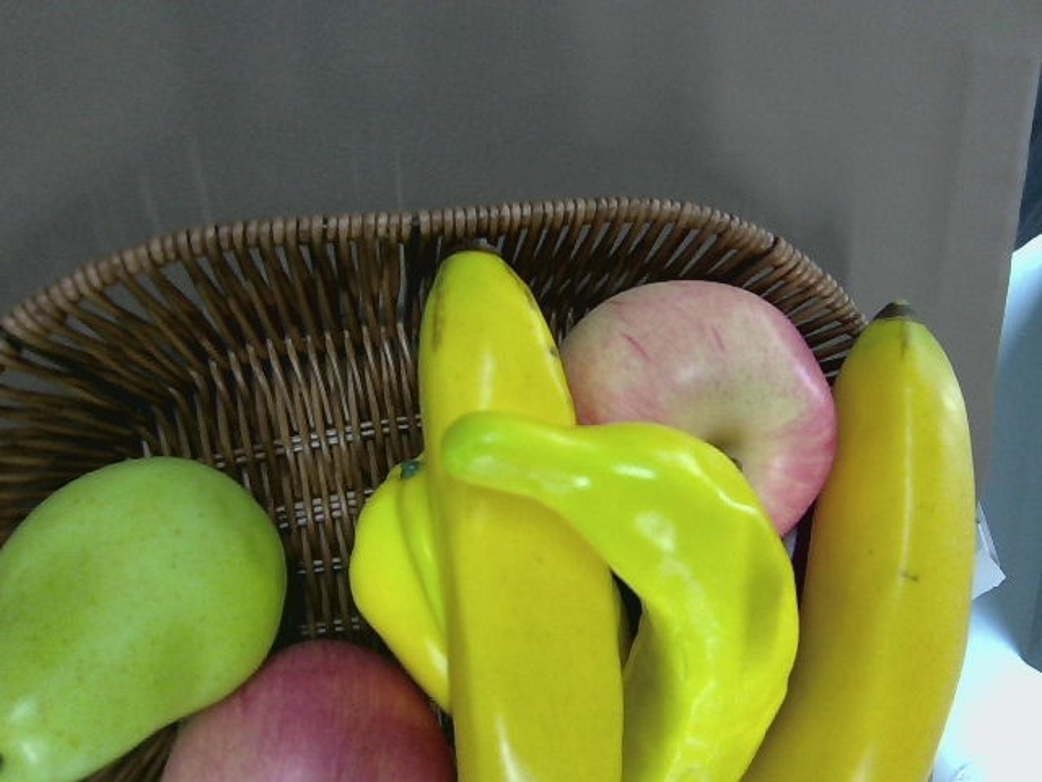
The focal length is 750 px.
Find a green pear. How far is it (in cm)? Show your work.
Location: (131, 603)
Edges: (143, 460), (143, 740)
Size in the image = 740 - 460 = 280 px
True size ~ 6.8 cm
Depth = focal length * true size / size in the image = 750 * 6.8 / 280 = 18.2 cm
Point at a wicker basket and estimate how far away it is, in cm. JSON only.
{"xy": [326, 237], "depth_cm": 19.3}
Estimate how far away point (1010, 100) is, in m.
0.280
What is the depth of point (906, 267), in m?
0.286
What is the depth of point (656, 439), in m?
0.157
